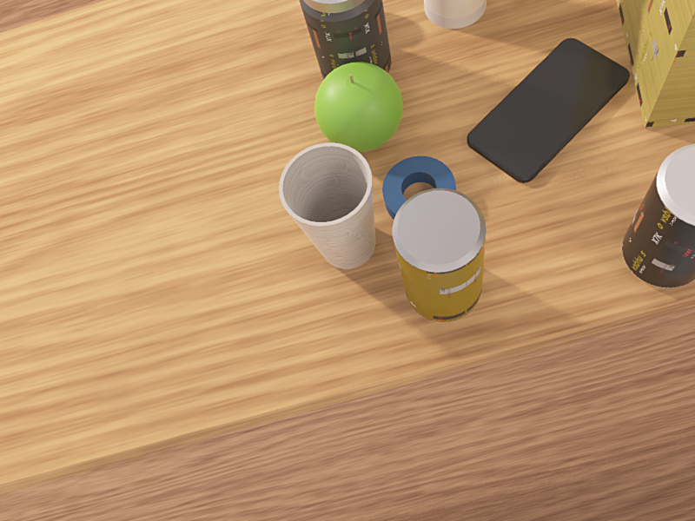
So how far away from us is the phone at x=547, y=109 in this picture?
63 cm.
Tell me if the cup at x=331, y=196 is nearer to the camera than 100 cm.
Yes.
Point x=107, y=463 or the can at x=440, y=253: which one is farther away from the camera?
Point x=107, y=463.
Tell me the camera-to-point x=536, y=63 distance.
66 cm.
